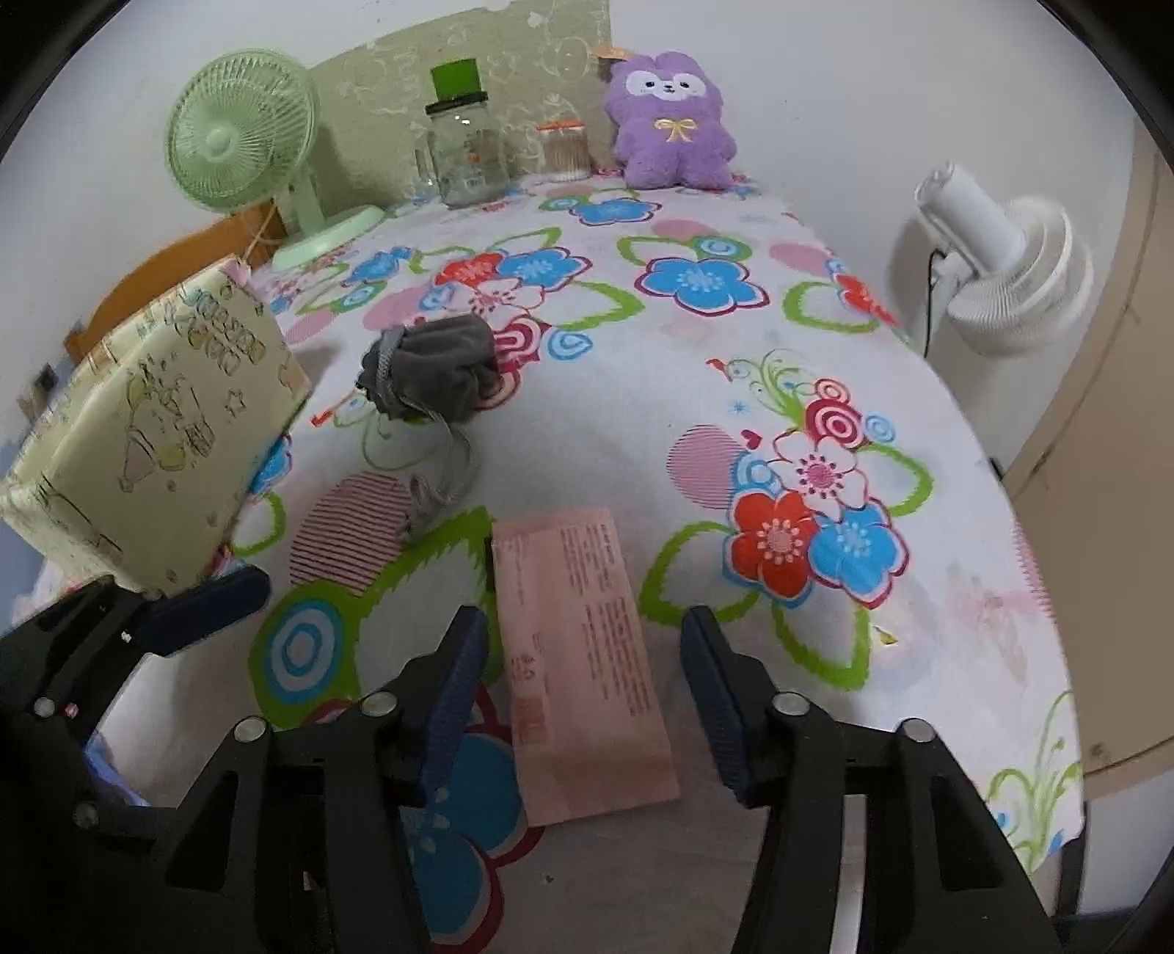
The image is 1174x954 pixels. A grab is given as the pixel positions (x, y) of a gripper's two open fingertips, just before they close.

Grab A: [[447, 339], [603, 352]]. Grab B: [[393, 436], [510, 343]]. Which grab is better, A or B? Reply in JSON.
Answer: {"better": "B", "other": "slips"}

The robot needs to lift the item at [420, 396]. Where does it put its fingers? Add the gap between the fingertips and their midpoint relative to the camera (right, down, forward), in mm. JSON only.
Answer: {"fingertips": [[349, 420], [520, 346]], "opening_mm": 89, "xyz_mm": [-70, -57, 198]}

